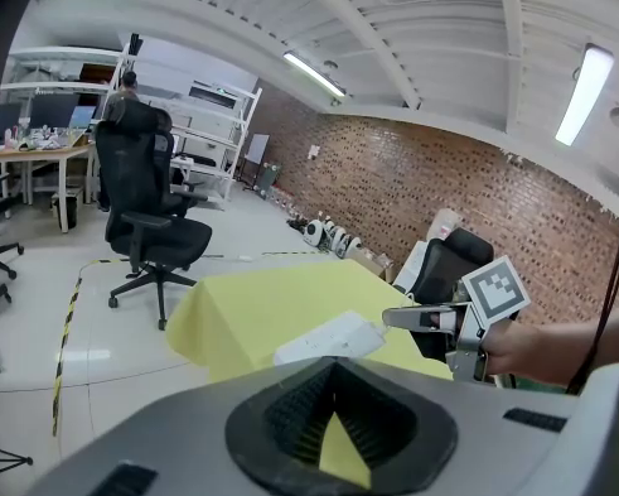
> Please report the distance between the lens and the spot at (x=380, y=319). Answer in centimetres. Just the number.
45.9
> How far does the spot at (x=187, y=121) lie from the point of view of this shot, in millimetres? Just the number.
3170
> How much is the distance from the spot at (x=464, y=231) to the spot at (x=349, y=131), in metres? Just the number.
3.117
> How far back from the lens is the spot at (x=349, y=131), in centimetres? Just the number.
330.4
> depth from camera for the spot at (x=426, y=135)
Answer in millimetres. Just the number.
2302
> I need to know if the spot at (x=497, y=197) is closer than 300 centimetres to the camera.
Yes.
